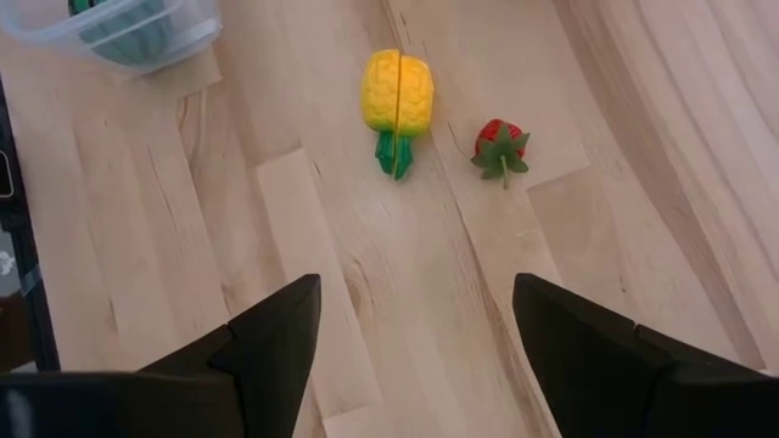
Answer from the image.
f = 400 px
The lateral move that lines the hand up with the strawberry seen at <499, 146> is six centimetres right.
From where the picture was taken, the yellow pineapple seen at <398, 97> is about twenty-four centimetres away.
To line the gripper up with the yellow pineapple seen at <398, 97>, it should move zero centimetres left and four centimetres up.
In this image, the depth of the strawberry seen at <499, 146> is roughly twenty-five centimetres.
